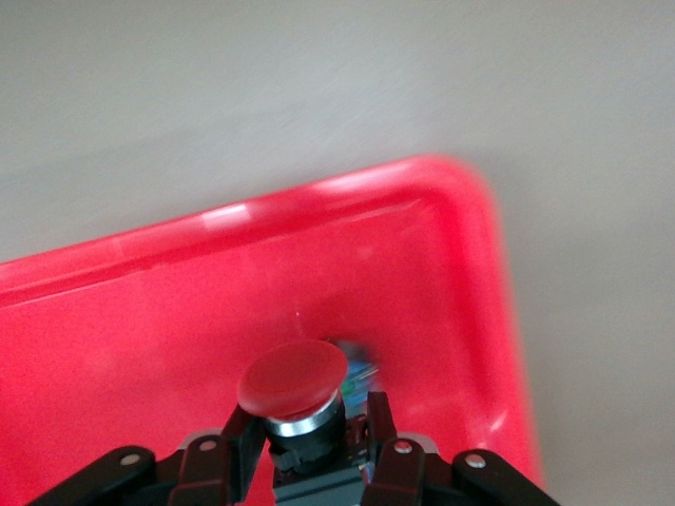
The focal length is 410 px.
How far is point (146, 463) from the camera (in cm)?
10.7
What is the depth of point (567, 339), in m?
0.251
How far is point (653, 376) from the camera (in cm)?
26.1
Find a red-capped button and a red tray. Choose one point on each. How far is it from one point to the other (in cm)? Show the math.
Red-capped button: pixel (296, 376), depth ≈ 14.3 cm
Red tray: pixel (134, 329), depth ≈ 22.8 cm
Gap across the image ≈ 10.0 cm
Depth gap = 22.8 − 14.3 = 8.5 cm
Distance = √(gap across the image² + depth gap²) = √(10.0² + 8.5²) = 13.1 cm
